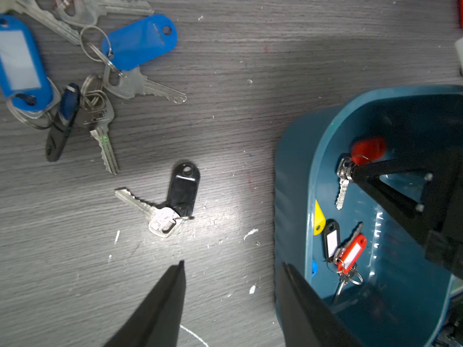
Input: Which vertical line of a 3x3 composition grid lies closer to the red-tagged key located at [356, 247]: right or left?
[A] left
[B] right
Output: [B]
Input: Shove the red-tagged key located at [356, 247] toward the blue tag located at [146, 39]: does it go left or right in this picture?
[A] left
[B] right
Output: [A]
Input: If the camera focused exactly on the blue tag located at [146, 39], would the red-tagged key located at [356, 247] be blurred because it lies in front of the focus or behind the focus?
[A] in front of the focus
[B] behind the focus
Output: [B]
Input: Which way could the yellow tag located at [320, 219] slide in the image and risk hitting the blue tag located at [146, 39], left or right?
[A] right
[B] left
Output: [B]
